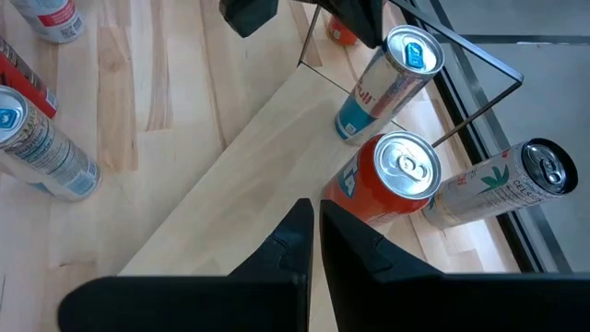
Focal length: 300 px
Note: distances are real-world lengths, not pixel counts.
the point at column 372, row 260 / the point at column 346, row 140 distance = 30.3 centimeters
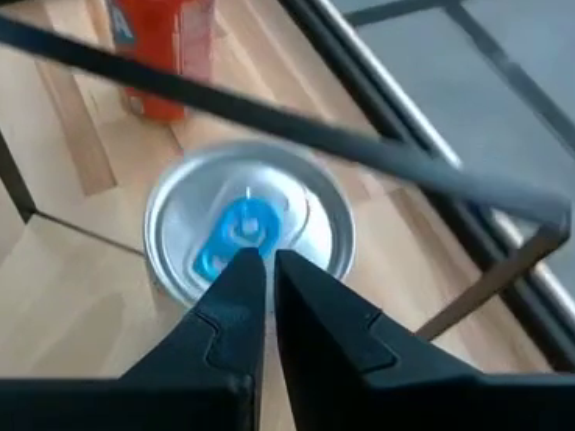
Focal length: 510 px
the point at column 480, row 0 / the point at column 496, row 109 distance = 51.0 centimeters
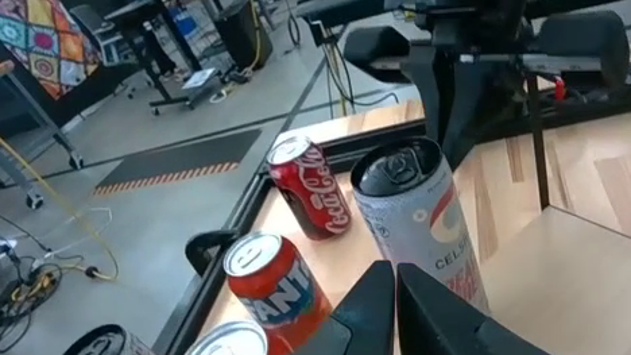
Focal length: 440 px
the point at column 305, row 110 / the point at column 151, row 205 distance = 122.5 centimeters
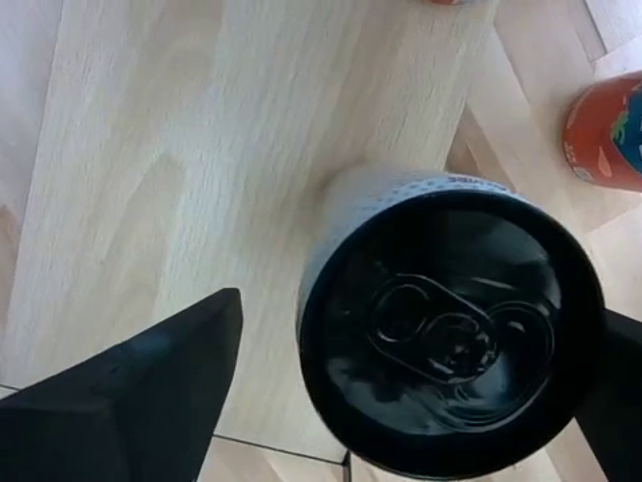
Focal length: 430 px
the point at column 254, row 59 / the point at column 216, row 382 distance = 16.8 centimeters
